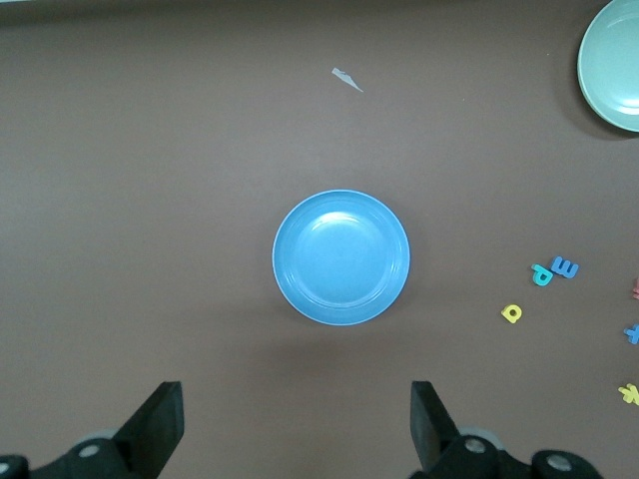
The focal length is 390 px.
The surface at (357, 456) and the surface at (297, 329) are 0.22 m apart.
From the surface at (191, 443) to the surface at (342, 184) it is 0.47 m.
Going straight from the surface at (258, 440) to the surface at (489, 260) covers 0.45 m.
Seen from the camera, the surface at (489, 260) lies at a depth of 0.58 m.
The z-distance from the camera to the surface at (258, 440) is 0.60 m.
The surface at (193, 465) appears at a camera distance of 0.61 m.
